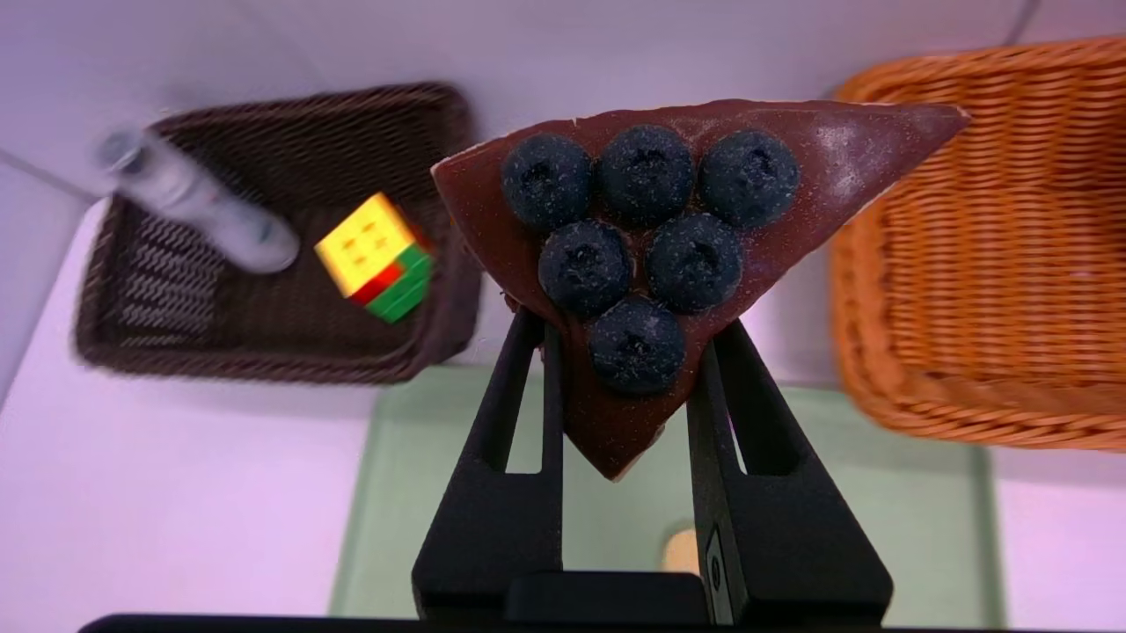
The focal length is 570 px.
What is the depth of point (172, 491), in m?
0.454
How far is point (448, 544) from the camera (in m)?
0.064
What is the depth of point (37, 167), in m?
0.548
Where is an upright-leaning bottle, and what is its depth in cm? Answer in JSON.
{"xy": [170, 185], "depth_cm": 36.9}
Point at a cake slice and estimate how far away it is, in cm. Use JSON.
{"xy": [639, 214], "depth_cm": 8.4}
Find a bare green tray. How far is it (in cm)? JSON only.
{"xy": [912, 482], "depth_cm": 30.9}
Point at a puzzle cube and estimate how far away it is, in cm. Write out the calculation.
Position in the image: (376, 262)
Endpoints: (343, 294), (413, 235)
Size in the image = √((413 − 343)² + (294 − 235)²) = 92 px
Real size ≈ 6.0 cm
Depth = focal length × real size / size in the image = 570 × 6.0 / 92 = 37.2 cm
